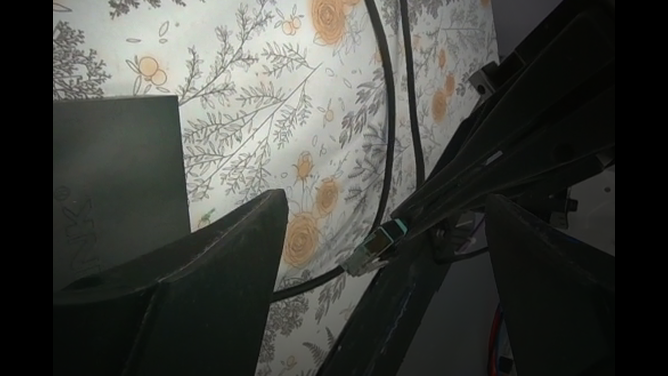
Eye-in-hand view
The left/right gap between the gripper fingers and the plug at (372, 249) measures 0.5 centimeters to the left.
